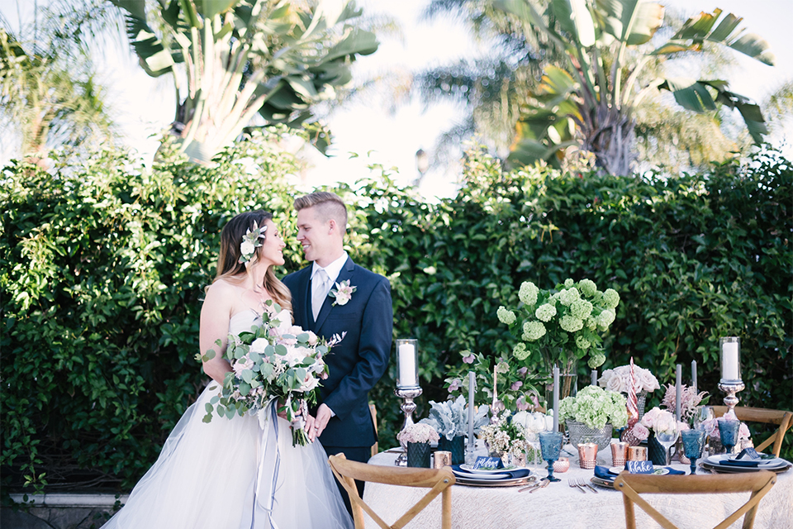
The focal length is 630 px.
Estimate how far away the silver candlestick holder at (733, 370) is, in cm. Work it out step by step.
Edge pixels: (731, 336), (731, 413)
True size ≈ 36.3 cm
Size in the image = 413 - 336 = 77 px
Depth = focal length × true size / size in the image = 630 × 36.3 / 77 = 297.0 cm
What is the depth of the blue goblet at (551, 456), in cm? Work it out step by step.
Edge pixels: (550, 432), (550, 481)
True size ≈ 19.7 cm
Size in the image = 481 - 432 = 49 px
Depth = focal length × true size / size in the image = 630 × 19.7 / 49 = 253.3 cm
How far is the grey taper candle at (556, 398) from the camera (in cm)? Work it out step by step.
Edge pixels: (556, 364), (555, 433)
True size ≈ 29.4 cm
Size in the image = √((556 - 555)² + (433 - 364)²) = 69 px
Depth = focal length × true size / size in the image = 630 × 29.4 / 69 = 268.4 cm
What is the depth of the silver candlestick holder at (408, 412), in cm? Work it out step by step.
Edge pixels: (404, 387), (406, 464)
True size ≈ 34.0 cm
Size in the image = √((406 - 404)² + (464 - 387)²) = 77 px
Depth = focal length × true size / size in the image = 630 × 34.0 / 77 = 278.2 cm
